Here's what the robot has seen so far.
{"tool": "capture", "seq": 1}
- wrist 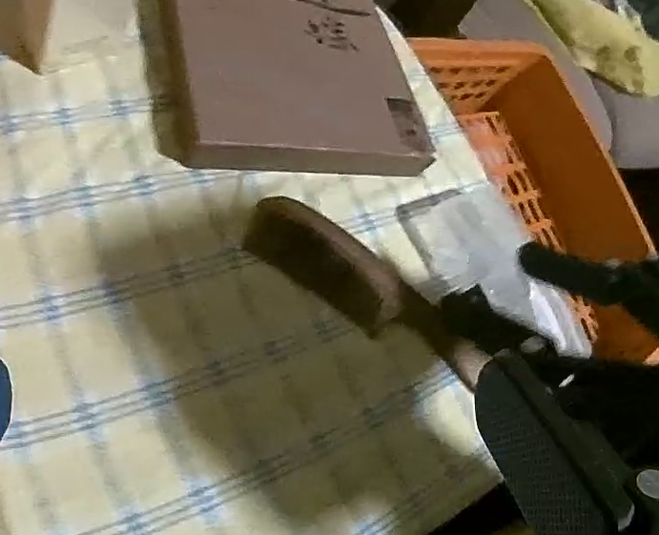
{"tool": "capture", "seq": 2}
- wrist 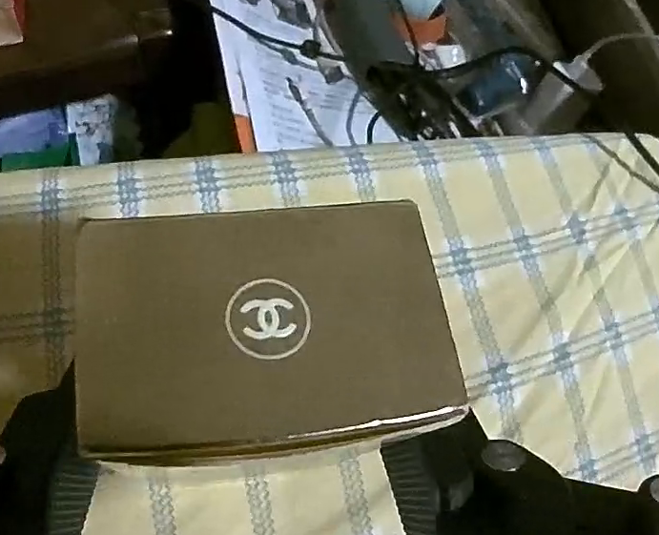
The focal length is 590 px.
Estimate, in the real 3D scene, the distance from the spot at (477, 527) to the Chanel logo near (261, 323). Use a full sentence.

Measured in 3D, the distance from the spot at (477, 527) to the Chanel logo near (261, 323) is 42 millimeters.

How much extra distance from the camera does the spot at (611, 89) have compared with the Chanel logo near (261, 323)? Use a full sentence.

Measured from the camera, the spot at (611, 89) sits behind the Chanel logo near (261, 323) by 387 millimeters.

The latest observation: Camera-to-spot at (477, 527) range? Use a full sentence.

The image puts the spot at (477, 527) at a depth of 76 millimeters.

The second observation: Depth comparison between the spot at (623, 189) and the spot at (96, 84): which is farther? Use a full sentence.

Between the spot at (623, 189) and the spot at (96, 84), the more distant from the lens is the spot at (96, 84).

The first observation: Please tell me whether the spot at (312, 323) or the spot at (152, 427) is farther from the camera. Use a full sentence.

Between the spot at (312, 323) and the spot at (152, 427), the one lying at greater depth is the spot at (312, 323).

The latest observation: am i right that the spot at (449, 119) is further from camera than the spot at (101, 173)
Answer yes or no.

Yes.

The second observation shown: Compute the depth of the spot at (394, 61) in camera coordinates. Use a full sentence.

The range from the camera to the spot at (394, 61) is 476 millimeters.

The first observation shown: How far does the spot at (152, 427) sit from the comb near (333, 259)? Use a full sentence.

The straight-line distance between the comb near (333, 259) and the spot at (152, 427) is 124 millimeters.

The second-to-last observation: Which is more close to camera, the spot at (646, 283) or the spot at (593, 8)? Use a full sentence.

The nearer to the camera, of the spot at (646, 283) and the spot at (593, 8), is the spot at (646, 283).

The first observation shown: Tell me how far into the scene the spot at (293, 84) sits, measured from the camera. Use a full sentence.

The spot at (293, 84) appears at a camera distance of 311 millimeters.

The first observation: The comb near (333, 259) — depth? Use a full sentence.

The z-distance from the camera to the comb near (333, 259) is 298 millimeters.

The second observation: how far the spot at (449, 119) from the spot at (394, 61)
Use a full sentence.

Between the spot at (449, 119) and the spot at (394, 61), the distance is 68 millimeters.

